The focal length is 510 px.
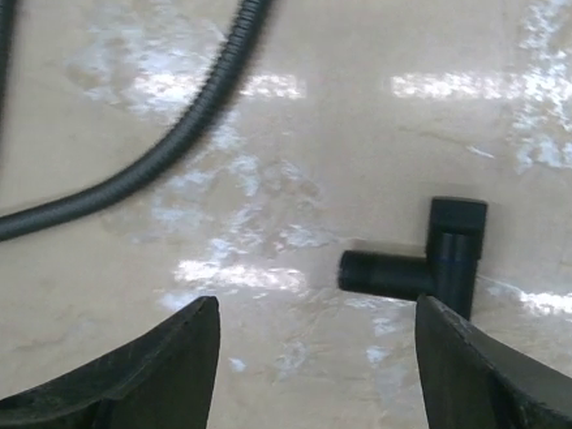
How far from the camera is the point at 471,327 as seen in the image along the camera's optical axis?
113 millimetres

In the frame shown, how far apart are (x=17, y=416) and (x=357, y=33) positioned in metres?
0.22

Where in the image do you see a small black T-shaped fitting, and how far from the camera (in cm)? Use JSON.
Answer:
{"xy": [434, 258], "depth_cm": 22.2}

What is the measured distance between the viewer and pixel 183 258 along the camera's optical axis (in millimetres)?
281

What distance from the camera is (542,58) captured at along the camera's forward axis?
21.7 centimetres

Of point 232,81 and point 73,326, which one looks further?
point 73,326

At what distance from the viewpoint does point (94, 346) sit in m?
0.31

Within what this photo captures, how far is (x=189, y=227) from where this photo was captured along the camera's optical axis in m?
0.28

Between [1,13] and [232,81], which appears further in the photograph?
[1,13]

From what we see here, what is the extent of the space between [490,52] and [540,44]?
21mm

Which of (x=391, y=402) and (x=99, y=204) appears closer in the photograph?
(x=391, y=402)

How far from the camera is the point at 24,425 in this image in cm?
5.3

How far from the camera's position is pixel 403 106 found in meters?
0.24

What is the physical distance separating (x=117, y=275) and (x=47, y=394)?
22.3cm

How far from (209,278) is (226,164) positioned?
0.202ft

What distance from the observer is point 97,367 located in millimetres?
93

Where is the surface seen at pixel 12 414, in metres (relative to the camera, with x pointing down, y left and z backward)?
(0.026, 0.035, -0.067)

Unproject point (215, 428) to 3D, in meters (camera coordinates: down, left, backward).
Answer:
(0.123, 0.040, -0.289)
